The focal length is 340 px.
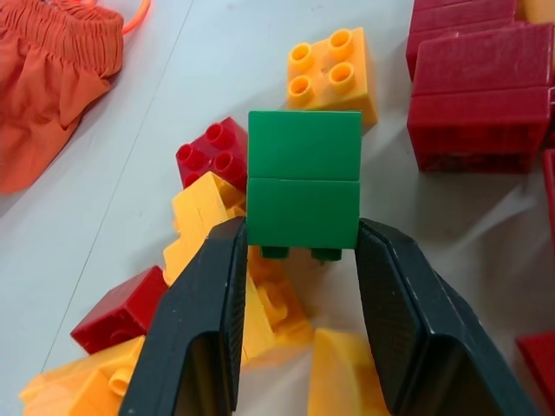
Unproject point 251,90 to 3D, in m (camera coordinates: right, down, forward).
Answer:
(-0.014, -0.064, 0.183)

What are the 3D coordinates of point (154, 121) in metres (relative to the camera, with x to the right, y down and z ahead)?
(-0.080, -0.057, 0.222)

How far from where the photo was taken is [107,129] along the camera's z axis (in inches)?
9.58

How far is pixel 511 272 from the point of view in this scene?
96 millimetres

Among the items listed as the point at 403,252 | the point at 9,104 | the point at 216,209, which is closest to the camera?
the point at 403,252

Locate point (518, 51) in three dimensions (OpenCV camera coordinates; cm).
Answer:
(6.6, -4.3, 9.2)

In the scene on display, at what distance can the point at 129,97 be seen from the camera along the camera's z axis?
24.5 cm

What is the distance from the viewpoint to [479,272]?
0.326 ft

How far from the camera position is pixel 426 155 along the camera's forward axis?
10.7cm

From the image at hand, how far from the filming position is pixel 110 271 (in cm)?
18.5

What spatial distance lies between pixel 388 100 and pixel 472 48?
0.039m

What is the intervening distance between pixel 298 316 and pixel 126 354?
56 mm

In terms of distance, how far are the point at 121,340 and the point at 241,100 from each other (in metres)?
0.129

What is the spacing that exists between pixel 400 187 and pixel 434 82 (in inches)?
1.36

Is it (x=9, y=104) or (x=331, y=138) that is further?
(x=9, y=104)

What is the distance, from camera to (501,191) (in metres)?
0.106

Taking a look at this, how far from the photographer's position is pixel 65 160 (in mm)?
253

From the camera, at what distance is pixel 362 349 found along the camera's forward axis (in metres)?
0.081

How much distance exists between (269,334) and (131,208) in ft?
0.451

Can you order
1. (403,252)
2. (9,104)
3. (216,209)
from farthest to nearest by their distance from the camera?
1. (9,104)
2. (216,209)
3. (403,252)

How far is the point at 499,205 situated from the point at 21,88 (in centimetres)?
26.8
